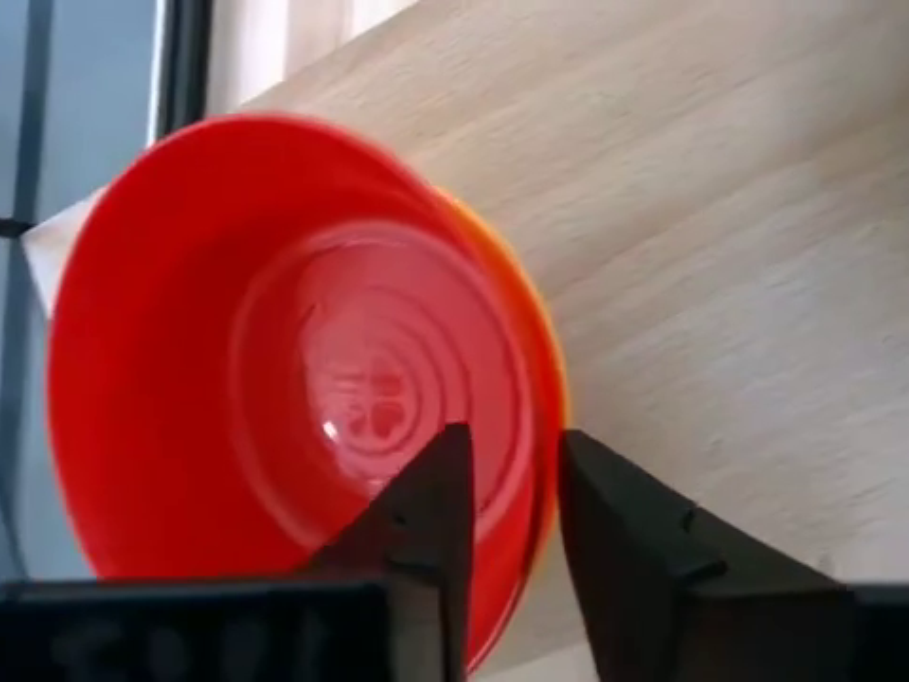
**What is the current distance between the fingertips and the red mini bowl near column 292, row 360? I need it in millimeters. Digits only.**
90

